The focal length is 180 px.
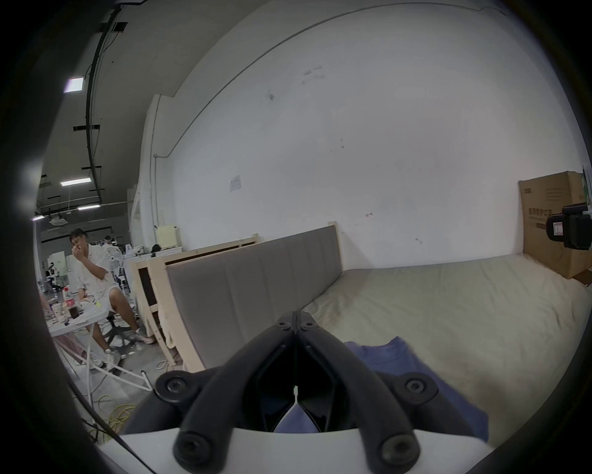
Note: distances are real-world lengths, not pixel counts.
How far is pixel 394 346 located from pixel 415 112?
1.391 m

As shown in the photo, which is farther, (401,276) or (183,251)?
(183,251)

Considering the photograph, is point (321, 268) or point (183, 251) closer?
point (321, 268)

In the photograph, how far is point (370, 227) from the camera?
1.181 metres

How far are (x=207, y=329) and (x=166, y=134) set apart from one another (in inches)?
154.30

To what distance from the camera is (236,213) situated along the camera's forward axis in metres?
1.943

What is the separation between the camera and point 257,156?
1.656m

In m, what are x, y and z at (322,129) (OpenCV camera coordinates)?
(0.209, -0.884, 1.244)

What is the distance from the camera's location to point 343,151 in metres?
1.190

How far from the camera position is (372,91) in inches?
37.36

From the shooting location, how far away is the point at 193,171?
8.060ft

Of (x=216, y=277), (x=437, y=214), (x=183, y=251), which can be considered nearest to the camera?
(x=216, y=277)

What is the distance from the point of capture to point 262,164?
1635 mm

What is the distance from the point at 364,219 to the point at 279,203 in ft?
2.540

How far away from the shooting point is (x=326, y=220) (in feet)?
4.473

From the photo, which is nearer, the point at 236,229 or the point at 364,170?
the point at 364,170

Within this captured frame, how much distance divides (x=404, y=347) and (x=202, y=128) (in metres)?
3.319

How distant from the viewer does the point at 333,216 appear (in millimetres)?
1325

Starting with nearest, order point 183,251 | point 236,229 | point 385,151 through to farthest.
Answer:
point 385,151 < point 236,229 < point 183,251

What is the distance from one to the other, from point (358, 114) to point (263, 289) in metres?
1.354

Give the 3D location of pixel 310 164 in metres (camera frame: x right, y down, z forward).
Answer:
(0.119, -0.601, 1.357)

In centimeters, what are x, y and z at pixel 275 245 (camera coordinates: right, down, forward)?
(-8.6, 3.1, 71.0)

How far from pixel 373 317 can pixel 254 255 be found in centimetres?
50.8
